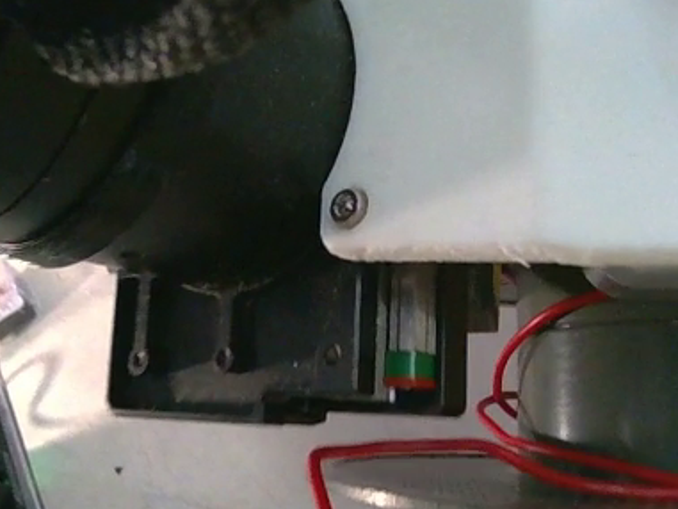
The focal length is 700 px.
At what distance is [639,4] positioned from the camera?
88mm

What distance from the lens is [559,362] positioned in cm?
18.3

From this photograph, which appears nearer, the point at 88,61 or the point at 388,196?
the point at 88,61

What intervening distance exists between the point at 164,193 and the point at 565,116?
5.1cm

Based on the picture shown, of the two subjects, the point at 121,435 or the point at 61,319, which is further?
the point at 61,319

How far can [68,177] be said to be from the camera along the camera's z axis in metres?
0.083

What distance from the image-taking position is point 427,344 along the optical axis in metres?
0.108

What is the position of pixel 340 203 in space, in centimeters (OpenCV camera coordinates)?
(0.0, -0.7, 10.3)

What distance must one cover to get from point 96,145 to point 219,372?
5.3 centimetres

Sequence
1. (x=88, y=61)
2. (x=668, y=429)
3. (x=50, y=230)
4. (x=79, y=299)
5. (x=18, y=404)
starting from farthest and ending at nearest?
(x=79, y=299) → (x=18, y=404) → (x=668, y=429) → (x=50, y=230) → (x=88, y=61)

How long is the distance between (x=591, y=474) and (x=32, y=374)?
47.2 cm

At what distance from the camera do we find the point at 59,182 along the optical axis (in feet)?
0.271

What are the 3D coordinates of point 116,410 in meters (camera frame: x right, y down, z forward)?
(-0.043, 0.030, 0.131)

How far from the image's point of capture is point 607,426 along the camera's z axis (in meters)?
0.170

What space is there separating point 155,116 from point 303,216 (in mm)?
31

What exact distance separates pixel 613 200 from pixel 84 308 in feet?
1.712

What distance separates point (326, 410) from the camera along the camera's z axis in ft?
0.377

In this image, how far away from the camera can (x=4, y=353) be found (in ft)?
1.810

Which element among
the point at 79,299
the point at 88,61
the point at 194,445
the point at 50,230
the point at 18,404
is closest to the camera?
the point at 88,61

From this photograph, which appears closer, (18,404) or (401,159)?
(401,159)

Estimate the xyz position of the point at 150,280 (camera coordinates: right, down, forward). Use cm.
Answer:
(-3.7, 0.5, 13.4)

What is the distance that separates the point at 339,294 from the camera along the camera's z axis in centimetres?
10.8
